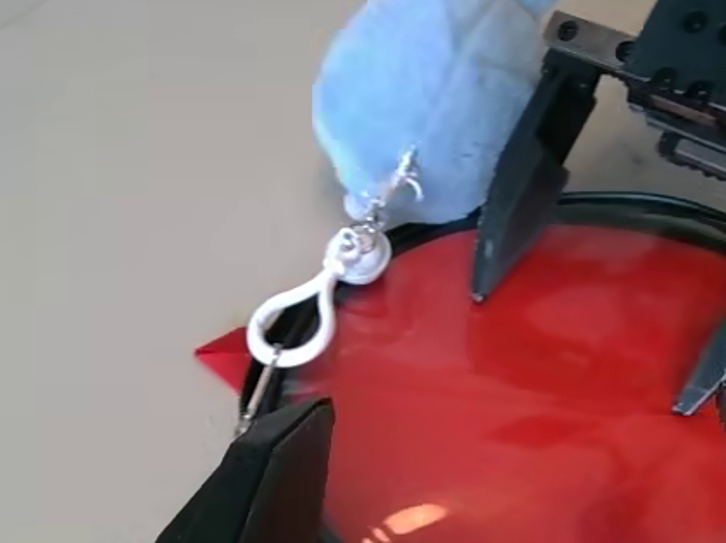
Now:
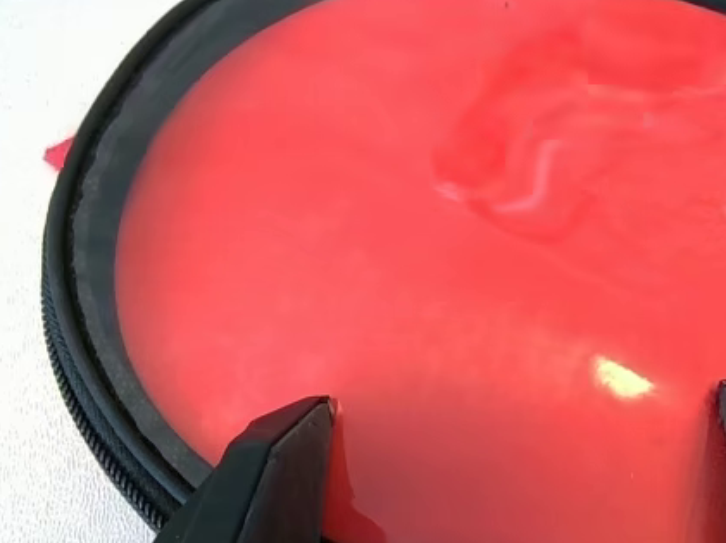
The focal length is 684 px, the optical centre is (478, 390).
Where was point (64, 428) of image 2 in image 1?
out of view
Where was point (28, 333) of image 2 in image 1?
hidden
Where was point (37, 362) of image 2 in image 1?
out of view
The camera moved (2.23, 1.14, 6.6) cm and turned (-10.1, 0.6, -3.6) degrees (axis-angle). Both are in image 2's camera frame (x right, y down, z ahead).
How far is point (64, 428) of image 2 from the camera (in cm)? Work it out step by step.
Same point in image 1: out of view, so can't triangulate
Depth by eye ≈ 14.3 cm
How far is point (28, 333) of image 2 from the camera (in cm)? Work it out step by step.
Same point in image 1: hidden, so can't triangulate
Depth by eye ≈ 15.0 cm
